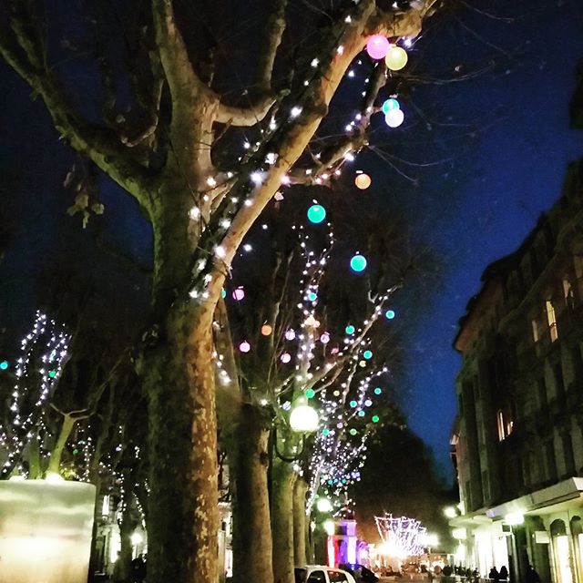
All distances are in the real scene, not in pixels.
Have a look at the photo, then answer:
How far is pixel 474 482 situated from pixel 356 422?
13130 mm

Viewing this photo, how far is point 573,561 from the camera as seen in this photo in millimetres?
24234

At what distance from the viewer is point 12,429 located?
23406mm

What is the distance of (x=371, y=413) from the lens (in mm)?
30922

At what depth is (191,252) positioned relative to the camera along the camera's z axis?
7.43 meters

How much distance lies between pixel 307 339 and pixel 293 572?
5.04m

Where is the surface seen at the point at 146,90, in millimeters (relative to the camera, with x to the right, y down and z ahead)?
(-1968, -2721, 9391)

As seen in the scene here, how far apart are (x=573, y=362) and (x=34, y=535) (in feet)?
76.2

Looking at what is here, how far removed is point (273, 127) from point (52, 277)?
16.2m

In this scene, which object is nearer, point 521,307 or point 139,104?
point 139,104

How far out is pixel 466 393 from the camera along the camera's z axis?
4469cm

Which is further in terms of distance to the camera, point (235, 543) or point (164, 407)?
point (235, 543)

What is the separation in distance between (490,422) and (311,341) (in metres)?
25.7

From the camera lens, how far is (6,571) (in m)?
5.36

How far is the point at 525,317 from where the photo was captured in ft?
106

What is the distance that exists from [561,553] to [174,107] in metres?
24.4

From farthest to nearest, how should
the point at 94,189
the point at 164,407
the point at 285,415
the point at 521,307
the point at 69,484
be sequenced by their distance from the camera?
the point at 521,307 > the point at 285,415 > the point at 94,189 > the point at 164,407 > the point at 69,484

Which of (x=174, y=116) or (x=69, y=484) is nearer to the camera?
(x=69, y=484)

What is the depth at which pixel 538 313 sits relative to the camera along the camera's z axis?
3027cm

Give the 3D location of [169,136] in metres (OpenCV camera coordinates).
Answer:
(-1.41, -1.81, 8.06)

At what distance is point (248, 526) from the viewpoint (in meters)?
10.4

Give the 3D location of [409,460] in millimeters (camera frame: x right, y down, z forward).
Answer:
(10242, 14671, 60188)

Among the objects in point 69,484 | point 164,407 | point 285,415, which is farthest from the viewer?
point 285,415
